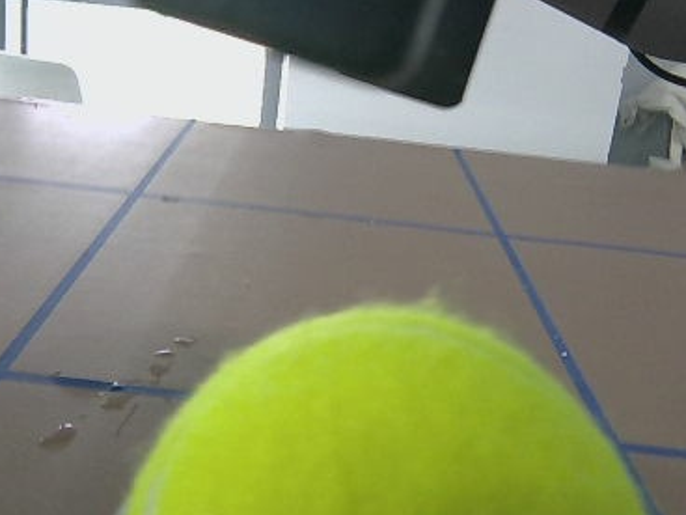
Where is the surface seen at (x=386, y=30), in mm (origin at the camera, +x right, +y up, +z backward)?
(9, 48, -182)

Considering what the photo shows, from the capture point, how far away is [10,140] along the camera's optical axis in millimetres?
1052

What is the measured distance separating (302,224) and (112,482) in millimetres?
464

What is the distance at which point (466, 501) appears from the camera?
13.0 cm

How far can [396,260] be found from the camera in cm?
83.5

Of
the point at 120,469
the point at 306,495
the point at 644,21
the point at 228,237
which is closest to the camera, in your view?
the point at 306,495

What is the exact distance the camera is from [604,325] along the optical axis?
2.477 feet

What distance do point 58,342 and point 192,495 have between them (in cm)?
50.2

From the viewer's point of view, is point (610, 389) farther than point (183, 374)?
Yes

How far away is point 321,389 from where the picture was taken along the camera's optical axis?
0.139 metres

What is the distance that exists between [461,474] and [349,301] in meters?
0.602

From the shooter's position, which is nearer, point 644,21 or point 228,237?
point 644,21

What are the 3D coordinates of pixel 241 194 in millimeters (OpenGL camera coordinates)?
(-115, 70, -968)

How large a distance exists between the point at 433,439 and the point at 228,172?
0.939 m

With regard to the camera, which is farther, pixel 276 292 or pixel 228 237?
pixel 228 237

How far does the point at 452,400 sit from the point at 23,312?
56.0 centimetres

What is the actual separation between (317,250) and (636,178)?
2.120 feet

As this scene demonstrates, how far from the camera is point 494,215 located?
1.014 meters

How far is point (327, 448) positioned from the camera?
5.17 inches

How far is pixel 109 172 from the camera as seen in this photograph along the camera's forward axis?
3.242 feet

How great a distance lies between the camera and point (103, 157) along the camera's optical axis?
103.3 cm

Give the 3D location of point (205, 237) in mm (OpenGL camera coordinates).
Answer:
(-132, 19, -829)

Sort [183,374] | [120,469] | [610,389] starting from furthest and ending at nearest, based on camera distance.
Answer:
[610,389] → [183,374] → [120,469]
